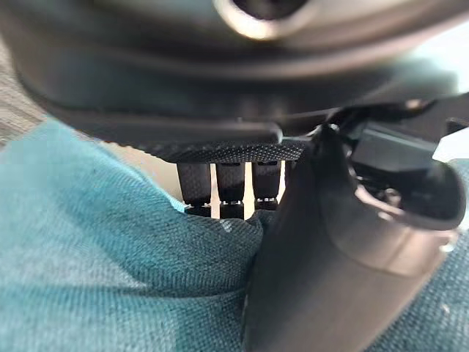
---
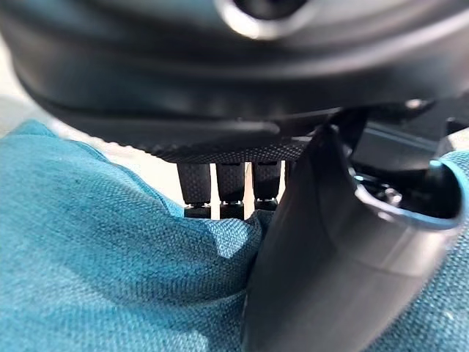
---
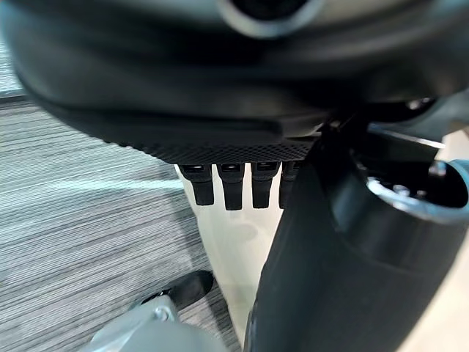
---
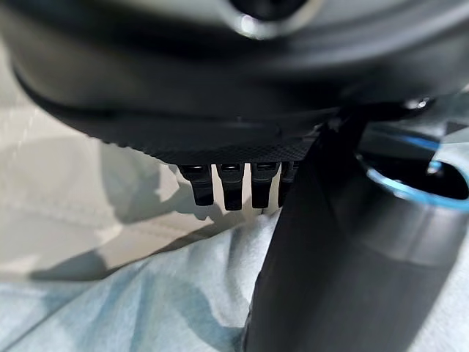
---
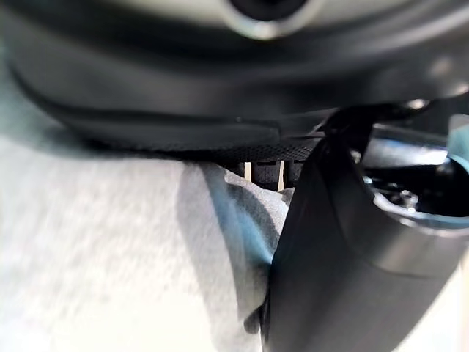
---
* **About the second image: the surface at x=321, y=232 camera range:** 60 mm
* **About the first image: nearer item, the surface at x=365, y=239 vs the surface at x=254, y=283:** The surface at x=365, y=239
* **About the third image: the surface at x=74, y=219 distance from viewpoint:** 557 mm
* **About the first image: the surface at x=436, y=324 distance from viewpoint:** 65 mm
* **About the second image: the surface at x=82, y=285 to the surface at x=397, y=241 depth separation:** 37 mm
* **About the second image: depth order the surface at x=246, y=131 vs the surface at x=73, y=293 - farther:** The surface at x=73, y=293
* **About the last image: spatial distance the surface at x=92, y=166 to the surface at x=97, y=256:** 30 mm
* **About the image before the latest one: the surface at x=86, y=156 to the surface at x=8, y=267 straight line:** 93 mm
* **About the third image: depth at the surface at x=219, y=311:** 596 mm
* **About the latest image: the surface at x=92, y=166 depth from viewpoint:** 75 mm
